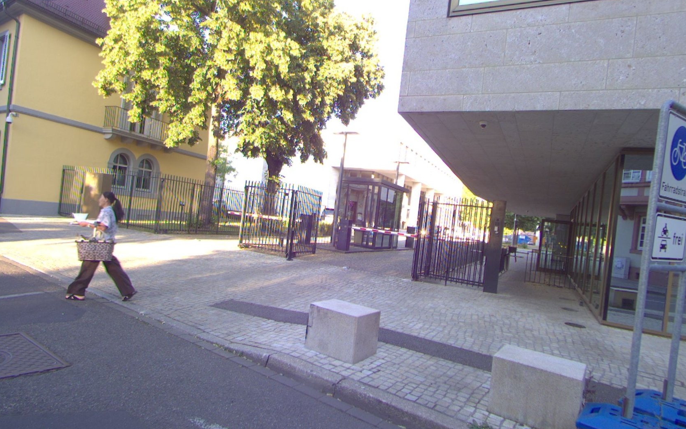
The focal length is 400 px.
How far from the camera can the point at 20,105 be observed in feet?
52.5

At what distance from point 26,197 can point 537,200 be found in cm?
2120

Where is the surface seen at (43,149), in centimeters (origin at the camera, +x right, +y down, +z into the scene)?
(-1246, -258, 1689)

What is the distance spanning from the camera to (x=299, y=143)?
26352 millimetres

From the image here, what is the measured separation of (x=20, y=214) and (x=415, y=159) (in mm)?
52103

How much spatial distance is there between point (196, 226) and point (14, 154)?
23.8ft

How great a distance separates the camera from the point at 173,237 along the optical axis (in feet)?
47.4

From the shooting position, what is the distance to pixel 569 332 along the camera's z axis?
6213 mm

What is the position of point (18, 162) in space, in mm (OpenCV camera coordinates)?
(-12873, -1994, 16086)

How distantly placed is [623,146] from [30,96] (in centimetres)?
1995

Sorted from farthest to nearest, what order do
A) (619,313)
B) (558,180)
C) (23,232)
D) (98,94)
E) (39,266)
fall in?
(98,94) > (23,232) > (558,180) > (619,313) > (39,266)

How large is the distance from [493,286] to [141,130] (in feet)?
66.5

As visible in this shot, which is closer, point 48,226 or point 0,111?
point 48,226

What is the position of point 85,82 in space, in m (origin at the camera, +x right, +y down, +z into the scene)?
(-11.51, -5.65, 18.21)

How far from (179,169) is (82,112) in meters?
6.03

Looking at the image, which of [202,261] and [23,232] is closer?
[202,261]

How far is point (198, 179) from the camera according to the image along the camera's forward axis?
980 inches

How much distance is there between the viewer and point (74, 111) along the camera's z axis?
17.9 m

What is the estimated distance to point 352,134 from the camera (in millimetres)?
16594

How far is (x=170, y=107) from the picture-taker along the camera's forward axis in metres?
17.7

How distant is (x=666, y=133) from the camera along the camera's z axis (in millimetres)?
2760

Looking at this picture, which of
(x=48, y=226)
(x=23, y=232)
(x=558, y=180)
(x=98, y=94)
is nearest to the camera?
(x=558, y=180)
